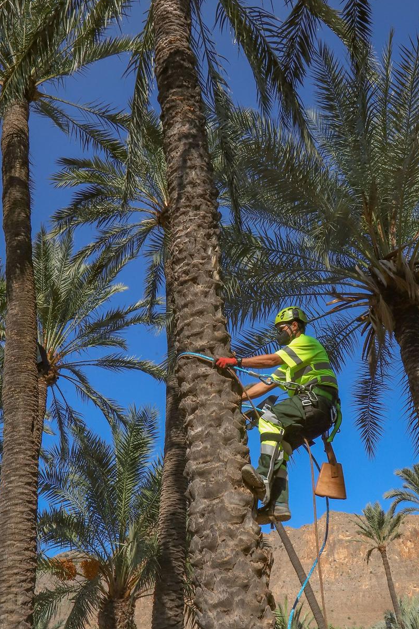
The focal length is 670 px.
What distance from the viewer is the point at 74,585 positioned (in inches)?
608

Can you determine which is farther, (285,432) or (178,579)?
(178,579)

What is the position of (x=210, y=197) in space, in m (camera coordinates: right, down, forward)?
(0.01, -0.93, 5.48)

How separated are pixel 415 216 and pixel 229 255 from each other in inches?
126

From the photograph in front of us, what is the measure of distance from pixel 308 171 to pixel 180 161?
5155 millimetres

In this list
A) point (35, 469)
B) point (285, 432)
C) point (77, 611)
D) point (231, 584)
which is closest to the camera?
point (231, 584)

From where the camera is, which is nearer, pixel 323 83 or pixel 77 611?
pixel 323 83

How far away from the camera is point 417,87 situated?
10370 millimetres

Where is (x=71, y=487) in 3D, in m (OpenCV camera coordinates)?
(-3.51, 4.43, 17.11)

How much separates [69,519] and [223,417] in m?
12.8

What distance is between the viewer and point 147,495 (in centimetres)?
1595

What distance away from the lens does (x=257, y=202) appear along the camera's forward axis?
11.6 metres

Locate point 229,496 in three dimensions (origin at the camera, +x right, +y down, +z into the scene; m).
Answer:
(0.12, 1.09, 3.98)

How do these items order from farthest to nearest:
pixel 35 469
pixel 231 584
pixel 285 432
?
pixel 35 469 → pixel 285 432 → pixel 231 584

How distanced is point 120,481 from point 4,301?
509 cm

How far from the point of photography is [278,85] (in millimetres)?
9364

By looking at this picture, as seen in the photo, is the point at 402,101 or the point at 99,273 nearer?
the point at 402,101

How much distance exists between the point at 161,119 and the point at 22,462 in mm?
5485

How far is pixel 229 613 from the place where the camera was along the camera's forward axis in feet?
11.7

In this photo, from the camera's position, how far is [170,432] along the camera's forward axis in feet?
39.9

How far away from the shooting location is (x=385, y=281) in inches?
412

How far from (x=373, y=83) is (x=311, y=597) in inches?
357

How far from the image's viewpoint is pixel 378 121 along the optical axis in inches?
426
